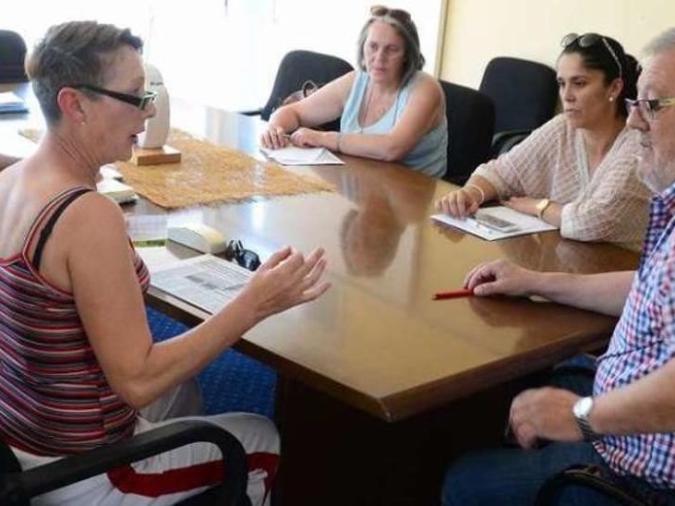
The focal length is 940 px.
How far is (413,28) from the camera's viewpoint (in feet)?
9.82

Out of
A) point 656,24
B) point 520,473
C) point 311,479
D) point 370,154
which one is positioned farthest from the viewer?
point 656,24

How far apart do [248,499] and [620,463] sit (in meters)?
0.58

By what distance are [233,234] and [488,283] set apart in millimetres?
571

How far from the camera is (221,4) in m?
5.24

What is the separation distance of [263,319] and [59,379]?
32 cm

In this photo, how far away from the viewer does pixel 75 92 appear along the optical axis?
1.40 m

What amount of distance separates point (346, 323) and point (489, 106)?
77.2 inches

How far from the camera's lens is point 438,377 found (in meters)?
1.38

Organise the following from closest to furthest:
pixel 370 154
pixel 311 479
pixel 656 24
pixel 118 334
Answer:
1. pixel 118 334
2. pixel 311 479
3. pixel 370 154
4. pixel 656 24

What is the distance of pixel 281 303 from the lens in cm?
144

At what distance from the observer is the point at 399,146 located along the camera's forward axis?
288cm

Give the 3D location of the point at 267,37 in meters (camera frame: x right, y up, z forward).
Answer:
(-0.41, 1.25, 5.46)

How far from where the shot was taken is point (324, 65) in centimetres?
383

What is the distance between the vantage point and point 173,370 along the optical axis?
4.31ft

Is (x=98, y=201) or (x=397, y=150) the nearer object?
(x=98, y=201)

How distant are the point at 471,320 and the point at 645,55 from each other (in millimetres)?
510

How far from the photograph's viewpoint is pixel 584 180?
237cm

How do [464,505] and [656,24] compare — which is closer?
[464,505]

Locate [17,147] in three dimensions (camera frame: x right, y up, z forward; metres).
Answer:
(-0.91, 0.30, 2.64)

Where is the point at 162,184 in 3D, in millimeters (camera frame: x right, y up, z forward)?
(-436, 171, 2326)

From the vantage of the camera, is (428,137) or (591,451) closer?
(591,451)

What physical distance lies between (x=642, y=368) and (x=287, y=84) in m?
2.79
